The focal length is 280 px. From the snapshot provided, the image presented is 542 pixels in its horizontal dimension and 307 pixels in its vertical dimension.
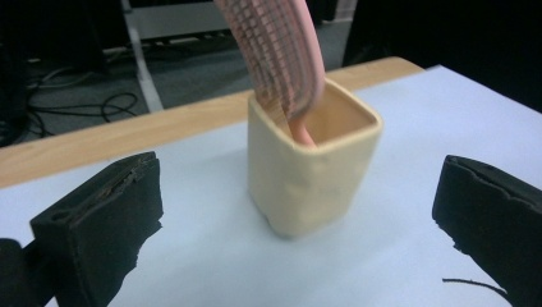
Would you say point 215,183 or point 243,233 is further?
point 215,183

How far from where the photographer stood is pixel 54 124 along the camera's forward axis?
1.284 metres

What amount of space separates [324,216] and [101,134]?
1.005ft

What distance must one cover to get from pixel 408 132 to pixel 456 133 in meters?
0.070

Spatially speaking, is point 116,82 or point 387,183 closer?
point 387,183

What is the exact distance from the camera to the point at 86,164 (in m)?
0.322

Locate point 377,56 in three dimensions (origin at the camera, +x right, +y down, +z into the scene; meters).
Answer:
(0.473, -0.430, 1.226)

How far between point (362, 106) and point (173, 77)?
1624mm

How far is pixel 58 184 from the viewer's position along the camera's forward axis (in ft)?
0.896

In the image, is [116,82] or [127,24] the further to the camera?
[116,82]

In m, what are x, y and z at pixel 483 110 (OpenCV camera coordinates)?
(0.334, -0.068, 0.432)

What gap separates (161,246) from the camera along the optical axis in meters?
0.235

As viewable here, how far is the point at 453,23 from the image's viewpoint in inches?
36.20

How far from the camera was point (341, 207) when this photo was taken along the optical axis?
245mm

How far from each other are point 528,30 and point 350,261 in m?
0.978

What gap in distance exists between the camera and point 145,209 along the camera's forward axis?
0.079 metres

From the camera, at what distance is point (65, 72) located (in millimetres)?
1601

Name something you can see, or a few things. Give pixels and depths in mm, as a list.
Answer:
- cream cup (313,173): 183 mm
